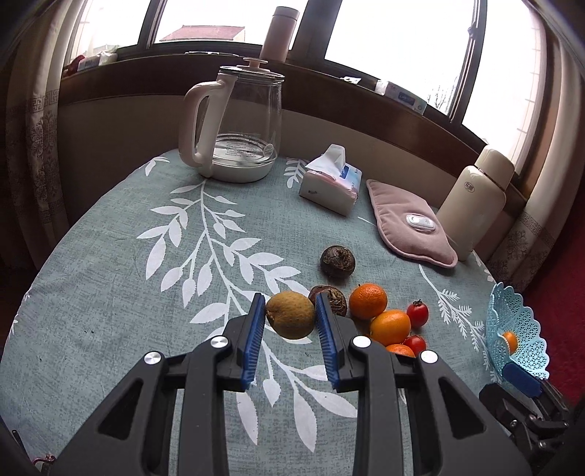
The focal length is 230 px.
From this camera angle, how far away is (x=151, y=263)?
0.191 meters

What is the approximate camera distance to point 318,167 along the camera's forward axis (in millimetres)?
361

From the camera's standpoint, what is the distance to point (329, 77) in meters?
0.420

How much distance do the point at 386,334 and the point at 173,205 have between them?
0.934 feet

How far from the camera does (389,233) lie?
13.06 inches

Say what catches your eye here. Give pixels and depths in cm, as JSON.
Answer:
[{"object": "yellow-brown fruit", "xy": [289, 319], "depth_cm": 11.5}, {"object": "bench", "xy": [110, 292], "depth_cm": 15.2}]

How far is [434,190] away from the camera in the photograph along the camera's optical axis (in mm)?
586

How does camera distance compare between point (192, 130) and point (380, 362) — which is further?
point (192, 130)

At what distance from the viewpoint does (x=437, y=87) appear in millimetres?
504

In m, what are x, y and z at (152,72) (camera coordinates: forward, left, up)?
(0.376, 0.359, 0.441)

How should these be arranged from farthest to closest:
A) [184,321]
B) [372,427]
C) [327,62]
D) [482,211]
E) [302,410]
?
[327,62] > [482,211] > [184,321] > [302,410] > [372,427]

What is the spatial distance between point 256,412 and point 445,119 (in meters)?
0.882

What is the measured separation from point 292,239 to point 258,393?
0.601ft

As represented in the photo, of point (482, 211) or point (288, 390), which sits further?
point (482, 211)

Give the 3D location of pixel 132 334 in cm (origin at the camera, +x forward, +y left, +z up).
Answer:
(13.7, 12.8, -7.4)

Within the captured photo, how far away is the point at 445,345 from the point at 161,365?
294 mm

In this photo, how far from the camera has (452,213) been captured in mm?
375

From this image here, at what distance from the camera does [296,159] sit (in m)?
0.493
